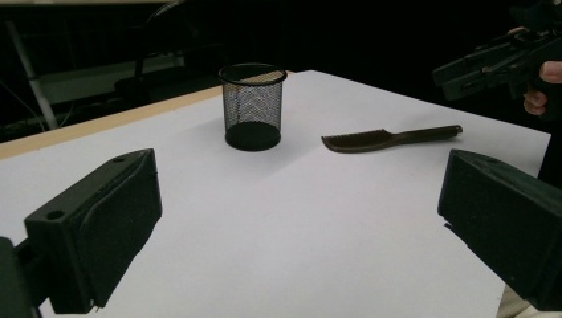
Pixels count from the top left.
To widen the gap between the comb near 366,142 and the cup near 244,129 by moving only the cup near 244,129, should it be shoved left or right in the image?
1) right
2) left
2)
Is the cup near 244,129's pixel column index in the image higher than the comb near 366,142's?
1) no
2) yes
1)
